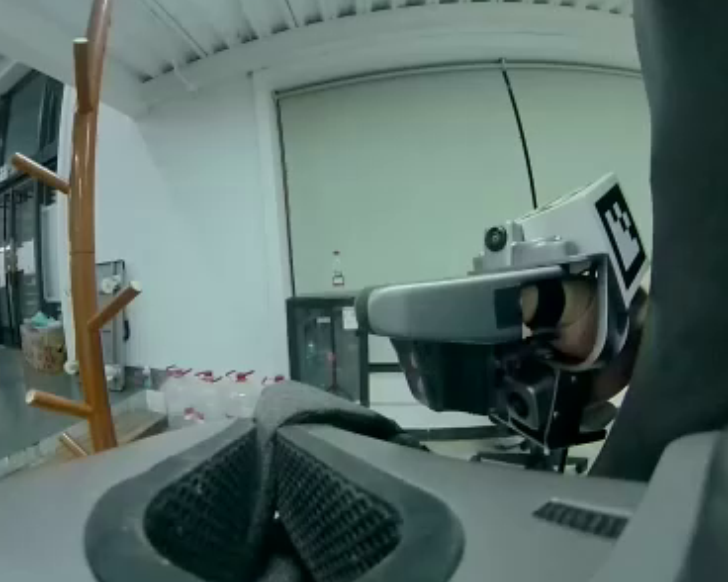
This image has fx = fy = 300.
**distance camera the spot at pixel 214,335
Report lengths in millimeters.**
The depth is 1952 millimeters.

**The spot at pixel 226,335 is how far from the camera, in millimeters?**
1955 millimeters, roughly.

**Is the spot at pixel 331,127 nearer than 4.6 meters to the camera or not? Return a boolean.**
true

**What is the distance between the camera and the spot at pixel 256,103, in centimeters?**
The camera is 188.8 centimeters from the spot at pixel 256,103.

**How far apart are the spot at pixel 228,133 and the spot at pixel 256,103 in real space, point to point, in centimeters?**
Around 31.0 centimeters.

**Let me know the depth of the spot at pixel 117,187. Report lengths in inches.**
Close to 74.1 inches.

